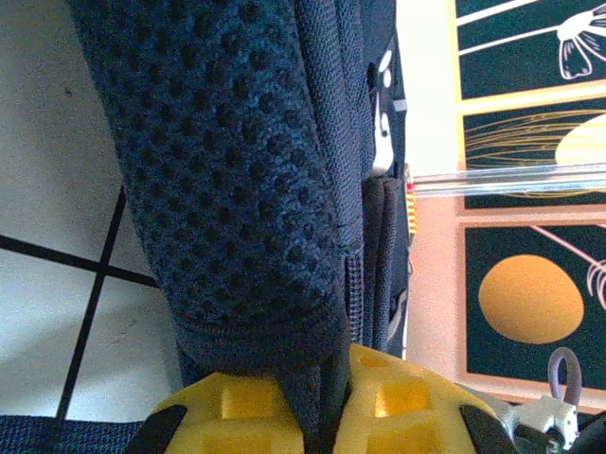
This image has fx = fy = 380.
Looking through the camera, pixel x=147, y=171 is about 0.063 m away.
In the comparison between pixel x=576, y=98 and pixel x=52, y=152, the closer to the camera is pixel x=52, y=152.
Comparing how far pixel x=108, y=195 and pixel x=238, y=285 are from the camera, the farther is pixel x=108, y=195.
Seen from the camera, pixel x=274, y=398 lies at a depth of 0.067 m.
